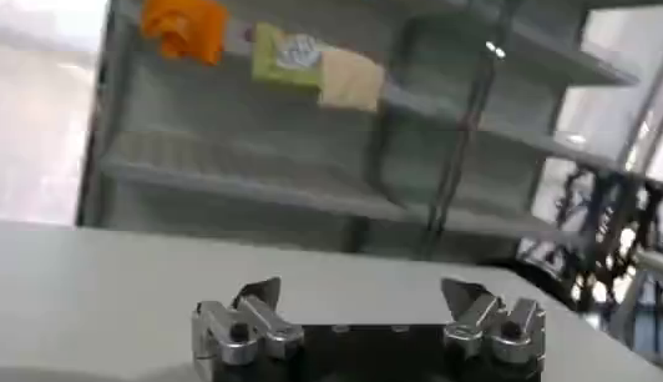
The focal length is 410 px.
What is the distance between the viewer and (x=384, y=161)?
1647 mm

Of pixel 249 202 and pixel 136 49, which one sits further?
pixel 249 202

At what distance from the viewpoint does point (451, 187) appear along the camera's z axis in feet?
4.193

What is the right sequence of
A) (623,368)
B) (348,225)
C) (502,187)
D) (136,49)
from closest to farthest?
(623,368) < (136,49) < (348,225) < (502,187)

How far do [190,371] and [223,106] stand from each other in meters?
1.204

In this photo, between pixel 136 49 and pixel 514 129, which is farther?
pixel 514 129

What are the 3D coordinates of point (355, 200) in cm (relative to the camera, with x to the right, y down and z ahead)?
(7.9, 3.0, 133.0)

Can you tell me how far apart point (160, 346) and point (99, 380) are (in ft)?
0.185

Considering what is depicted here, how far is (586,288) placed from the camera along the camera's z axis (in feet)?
6.381

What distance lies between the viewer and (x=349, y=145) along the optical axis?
1.648m

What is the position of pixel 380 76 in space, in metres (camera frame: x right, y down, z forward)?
(0.144, -0.333, 1.196)

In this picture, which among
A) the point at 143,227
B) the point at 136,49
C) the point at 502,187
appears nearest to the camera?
the point at 136,49

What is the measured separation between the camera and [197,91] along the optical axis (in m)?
1.382

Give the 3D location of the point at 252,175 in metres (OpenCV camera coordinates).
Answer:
(-0.237, -0.047, 1.240)

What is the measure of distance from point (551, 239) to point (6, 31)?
1.981 metres

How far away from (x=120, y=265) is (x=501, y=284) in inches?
24.92

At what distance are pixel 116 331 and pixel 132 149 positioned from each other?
88.6 centimetres

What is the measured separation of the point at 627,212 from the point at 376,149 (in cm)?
132.6

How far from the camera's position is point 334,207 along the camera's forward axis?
126.1 cm

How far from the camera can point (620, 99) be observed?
88.66 inches

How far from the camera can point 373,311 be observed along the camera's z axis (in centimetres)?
52.0

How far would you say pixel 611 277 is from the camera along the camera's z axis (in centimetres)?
201.1
